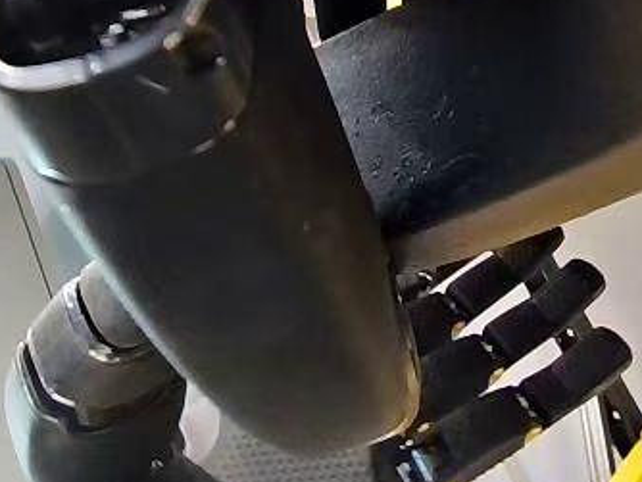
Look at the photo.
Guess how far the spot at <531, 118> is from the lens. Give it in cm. Approximately 7.7 centimetres.
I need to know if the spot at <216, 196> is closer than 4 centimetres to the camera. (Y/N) N.
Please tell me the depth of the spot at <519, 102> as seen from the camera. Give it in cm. Approximately 7.8 centimetres.
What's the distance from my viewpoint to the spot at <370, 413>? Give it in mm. Approximately 94 millimetres.
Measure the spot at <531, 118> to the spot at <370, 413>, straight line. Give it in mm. Approximately 52 millimetres.
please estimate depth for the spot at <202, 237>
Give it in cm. Approximately 6.5 centimetres.
